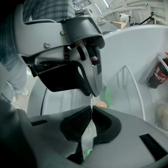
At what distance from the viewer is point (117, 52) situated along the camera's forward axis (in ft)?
0.442

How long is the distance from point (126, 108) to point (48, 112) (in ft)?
1.651

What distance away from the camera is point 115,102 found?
0.372 meters

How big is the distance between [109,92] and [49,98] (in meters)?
0.369

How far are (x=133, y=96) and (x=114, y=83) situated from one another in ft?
0.689

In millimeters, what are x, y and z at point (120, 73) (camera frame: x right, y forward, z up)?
(194, 225, 58)

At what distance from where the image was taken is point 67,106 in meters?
0.261

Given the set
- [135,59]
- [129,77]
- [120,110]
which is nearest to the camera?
[135,59]

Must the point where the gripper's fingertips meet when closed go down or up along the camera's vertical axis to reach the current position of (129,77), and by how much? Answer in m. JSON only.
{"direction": "up", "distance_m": 0.092}

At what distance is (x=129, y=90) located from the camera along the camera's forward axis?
32.4cm

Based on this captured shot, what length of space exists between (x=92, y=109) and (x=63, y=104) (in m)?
0.212

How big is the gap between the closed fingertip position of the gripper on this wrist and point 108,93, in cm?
28.2

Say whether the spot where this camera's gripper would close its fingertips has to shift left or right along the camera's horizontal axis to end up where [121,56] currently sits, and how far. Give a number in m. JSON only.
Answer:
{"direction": "right", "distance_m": 0.134}

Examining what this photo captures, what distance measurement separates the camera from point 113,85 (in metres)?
0.355

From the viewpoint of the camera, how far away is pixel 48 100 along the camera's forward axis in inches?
7.68

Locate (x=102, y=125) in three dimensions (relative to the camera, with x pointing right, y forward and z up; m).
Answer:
(0.023, 0.054, -0.057)

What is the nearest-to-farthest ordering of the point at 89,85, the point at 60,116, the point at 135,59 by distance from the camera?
the point at 60,116 → the point at 89,85 → the point at 135,59

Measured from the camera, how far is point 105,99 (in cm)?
31.6

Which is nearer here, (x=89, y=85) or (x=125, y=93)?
(x=89, y=85)

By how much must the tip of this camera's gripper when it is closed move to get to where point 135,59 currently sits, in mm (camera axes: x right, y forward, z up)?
(214, 28, 158)

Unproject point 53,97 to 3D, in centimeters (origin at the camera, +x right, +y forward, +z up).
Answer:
(-14.4, 21.3, -6.4)

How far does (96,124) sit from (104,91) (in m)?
0.312

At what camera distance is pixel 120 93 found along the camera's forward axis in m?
0.370

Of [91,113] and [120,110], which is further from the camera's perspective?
[120,110]

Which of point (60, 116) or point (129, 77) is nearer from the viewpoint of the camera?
point (60, 116)

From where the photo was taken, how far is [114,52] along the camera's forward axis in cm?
13.9

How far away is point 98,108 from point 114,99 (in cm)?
40.9
